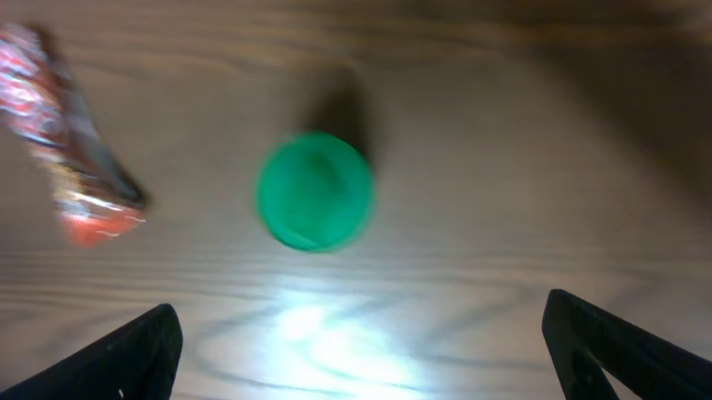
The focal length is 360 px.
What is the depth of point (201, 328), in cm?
29.0
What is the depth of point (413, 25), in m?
0.269
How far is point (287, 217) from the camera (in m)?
0.192
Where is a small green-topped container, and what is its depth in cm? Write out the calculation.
Location: (314, 192)
Edge pixels: (301, 250), (329, 134)
Span in pixels = √((329 - 301)² + (250 - 134)²) = 119 px
Actual span ≈ 6.6 cm
Depth = focal length · actual span / span in pixels = 360 · 6.6 / 119 = 20.0 cm
